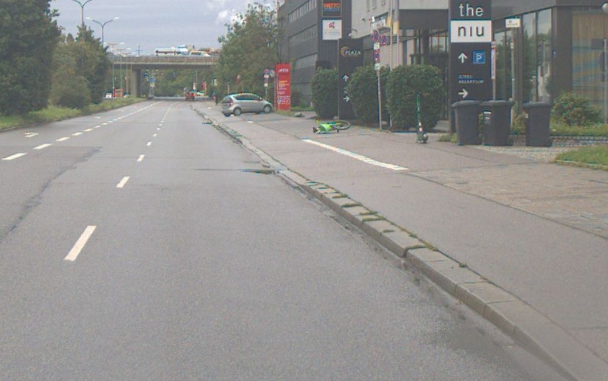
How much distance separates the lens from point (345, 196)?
16949 millimetres

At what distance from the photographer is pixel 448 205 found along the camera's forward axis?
597 inches

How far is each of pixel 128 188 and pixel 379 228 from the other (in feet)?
23.3

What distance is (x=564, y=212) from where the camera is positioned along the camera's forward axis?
13756mm

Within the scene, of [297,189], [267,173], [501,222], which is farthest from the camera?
[267,173]

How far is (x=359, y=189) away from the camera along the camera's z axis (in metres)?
17.9

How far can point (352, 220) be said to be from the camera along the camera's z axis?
15118 mm

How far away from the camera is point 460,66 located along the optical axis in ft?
105

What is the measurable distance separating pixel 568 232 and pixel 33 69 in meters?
46.6

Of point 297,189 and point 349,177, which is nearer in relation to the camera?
point 297,189

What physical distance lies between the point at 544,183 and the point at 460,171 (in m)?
3.75

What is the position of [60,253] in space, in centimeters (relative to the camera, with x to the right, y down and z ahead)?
(-239, 60, 1139)

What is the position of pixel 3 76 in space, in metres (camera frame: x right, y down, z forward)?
(-14.20, -5.07, 54.05)

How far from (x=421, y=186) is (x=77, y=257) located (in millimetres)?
8111

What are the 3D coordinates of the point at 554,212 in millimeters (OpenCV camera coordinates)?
(2860, 229, 13836)

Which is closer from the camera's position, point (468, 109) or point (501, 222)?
point (501, 222)

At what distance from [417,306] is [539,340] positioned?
1.37 m

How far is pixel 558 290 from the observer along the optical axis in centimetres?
899

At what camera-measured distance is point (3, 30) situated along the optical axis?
55.2m

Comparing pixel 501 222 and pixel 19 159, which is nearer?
pixel 501 222

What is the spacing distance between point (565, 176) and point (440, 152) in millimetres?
8274

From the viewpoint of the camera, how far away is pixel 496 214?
14.0 meters

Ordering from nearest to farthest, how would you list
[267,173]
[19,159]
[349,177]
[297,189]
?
[297,189]
[349,177]
[267,173]
[19,159]
